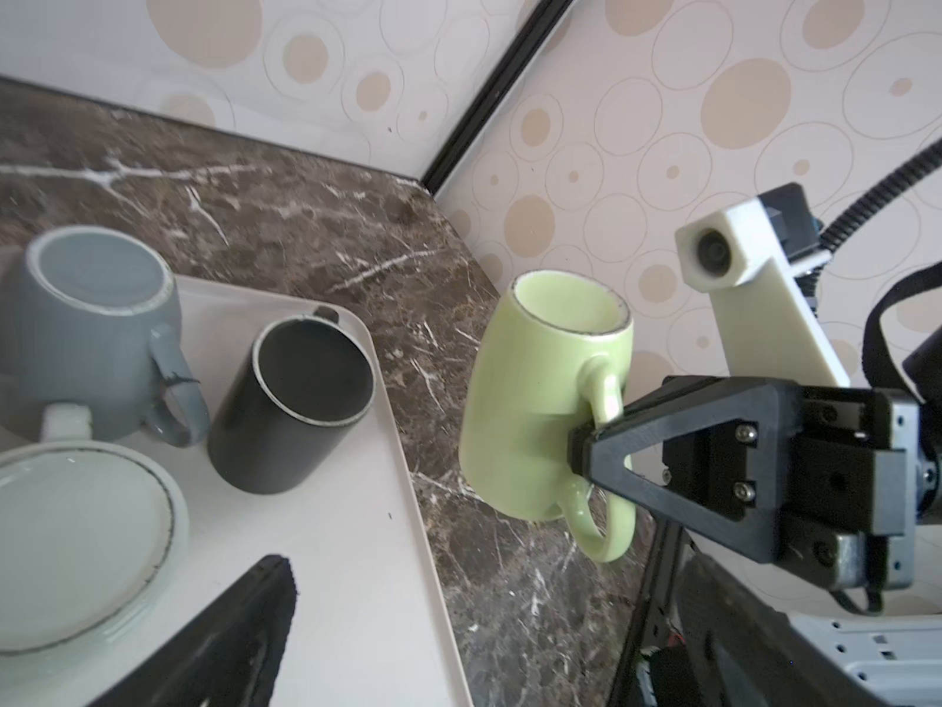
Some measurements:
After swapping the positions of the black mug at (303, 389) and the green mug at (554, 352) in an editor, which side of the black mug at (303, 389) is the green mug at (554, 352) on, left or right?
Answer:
left
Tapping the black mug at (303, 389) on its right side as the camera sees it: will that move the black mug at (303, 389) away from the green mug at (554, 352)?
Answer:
yes
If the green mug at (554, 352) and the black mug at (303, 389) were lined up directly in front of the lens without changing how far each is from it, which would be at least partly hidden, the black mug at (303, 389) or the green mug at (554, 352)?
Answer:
the black mug
